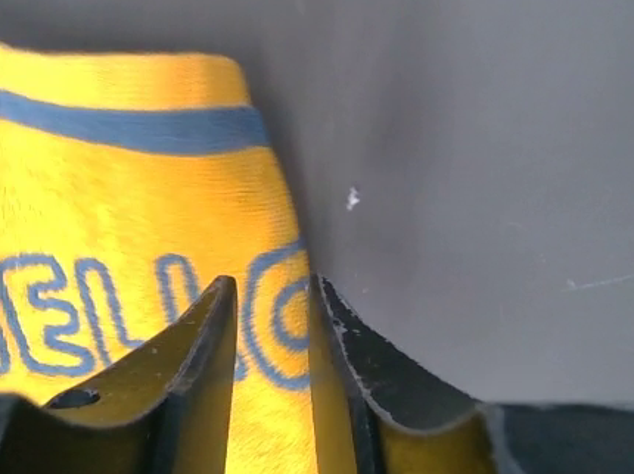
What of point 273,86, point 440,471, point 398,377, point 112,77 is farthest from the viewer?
point 273,86

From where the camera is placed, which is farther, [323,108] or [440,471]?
[323,108]

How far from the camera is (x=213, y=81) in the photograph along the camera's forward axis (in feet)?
0.516

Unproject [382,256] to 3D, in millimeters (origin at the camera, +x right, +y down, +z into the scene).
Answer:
(20, 6, 178)

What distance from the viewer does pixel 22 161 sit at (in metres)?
0.165

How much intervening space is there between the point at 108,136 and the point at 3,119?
0.104 feet

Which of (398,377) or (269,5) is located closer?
(398,377)

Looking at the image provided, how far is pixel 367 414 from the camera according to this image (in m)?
0.068

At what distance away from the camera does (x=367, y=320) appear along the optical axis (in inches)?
7.24

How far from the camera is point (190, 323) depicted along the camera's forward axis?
0.351 ft

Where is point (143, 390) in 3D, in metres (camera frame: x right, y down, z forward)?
(-0.023, 0.021, 0.077)

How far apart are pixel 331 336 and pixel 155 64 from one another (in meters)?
0.093

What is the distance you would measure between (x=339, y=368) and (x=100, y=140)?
0.354 feet

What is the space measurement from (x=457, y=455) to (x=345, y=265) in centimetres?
13.9

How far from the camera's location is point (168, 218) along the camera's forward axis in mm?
168

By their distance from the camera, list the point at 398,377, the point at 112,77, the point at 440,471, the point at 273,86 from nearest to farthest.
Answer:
the point at 440,471
the point at 398,377
the point at 112,77
the point at 273,86

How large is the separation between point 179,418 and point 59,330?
13.4 centimetres

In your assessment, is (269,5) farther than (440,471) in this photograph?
Yes

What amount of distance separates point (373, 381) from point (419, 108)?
103 mm

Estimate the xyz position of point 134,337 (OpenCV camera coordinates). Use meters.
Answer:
(-0.059, 0.032, 0.184)

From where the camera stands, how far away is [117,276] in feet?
0.581

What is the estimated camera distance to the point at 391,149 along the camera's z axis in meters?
0.170

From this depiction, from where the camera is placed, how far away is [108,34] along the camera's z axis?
18.4 centimetres
